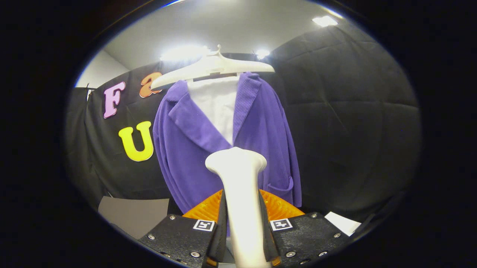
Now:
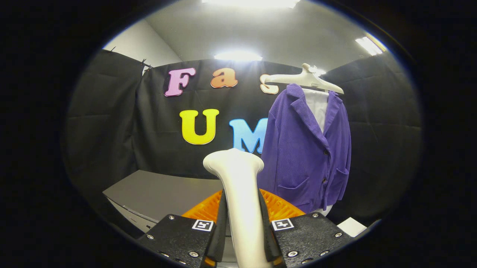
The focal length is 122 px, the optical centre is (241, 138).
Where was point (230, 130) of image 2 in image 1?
hidden
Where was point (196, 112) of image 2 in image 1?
[131, 129]
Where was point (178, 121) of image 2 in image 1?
[119, 141]
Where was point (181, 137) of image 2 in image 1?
[127, 157]
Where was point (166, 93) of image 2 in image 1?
[104, 116]
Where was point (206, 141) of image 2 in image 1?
[147, 156]
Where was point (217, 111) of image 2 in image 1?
[148, 123]
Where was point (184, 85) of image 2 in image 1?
[116, 102]
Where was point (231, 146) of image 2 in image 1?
hidden
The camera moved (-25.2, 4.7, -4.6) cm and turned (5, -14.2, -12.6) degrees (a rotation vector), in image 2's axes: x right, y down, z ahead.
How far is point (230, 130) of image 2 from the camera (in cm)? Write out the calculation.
In image 1: hidden, so can't triangulate
Depth by eye: about 87.8 cm
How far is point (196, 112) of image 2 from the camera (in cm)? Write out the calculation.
In image 1: (131, 129)
Lens distortion: too large to triangulate
Depth by eye: about 83.0 cm
